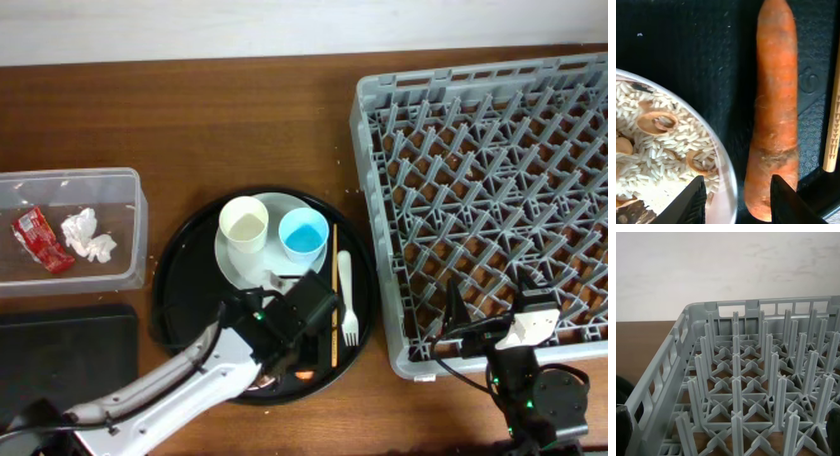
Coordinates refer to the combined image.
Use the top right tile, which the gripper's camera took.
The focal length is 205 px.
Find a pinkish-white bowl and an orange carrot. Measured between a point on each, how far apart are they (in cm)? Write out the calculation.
Pinkish-white bowl: pixel (727, 188), depth ≈ 10.2 cm
Orange carrot: pixel (774, 107), depth ≈ 10.6 cm
Gap in the image plane ≈ 4.7 cm
Depth gap = 10.6 - 10.2 = 0.4 cm
Straight-line distance = √(gap in the image plane² + depth gap²) = √(4.7² + 0.4²) = 4.7 cm
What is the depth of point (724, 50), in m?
0.118
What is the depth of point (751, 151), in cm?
11.8
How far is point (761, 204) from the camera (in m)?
0.113
